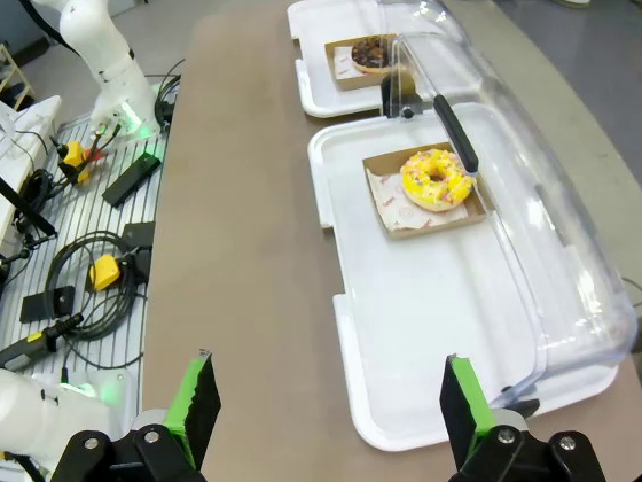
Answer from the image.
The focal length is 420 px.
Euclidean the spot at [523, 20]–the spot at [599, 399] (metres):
2.847
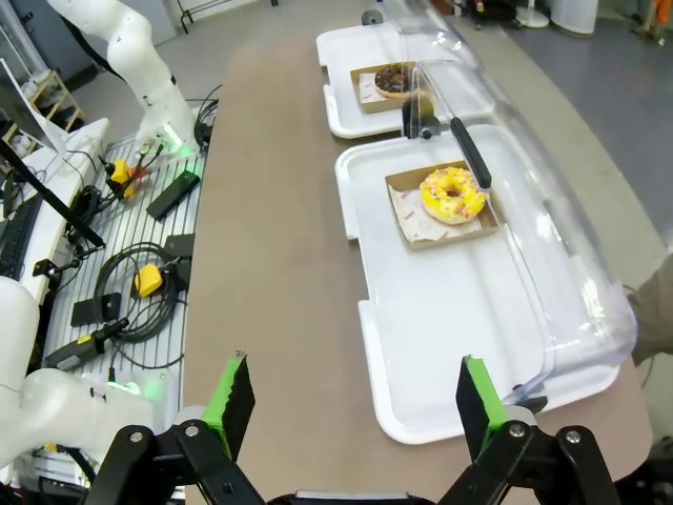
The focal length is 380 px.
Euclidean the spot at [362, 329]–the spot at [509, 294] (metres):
0.195
